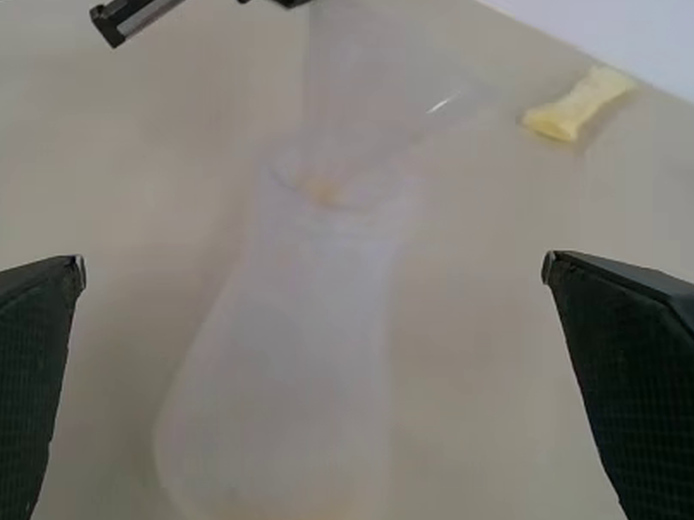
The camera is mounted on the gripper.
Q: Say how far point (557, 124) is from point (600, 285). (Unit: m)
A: I get 0.522 m.
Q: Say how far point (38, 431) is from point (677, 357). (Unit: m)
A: I get 0.073 m.
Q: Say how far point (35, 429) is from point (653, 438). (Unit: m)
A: I get 0.070 m.
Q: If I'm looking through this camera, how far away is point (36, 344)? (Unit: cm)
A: Looks like 8.0 cm.
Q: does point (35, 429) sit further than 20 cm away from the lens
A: No.
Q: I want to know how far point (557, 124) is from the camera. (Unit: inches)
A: It's about 22.8 in away.
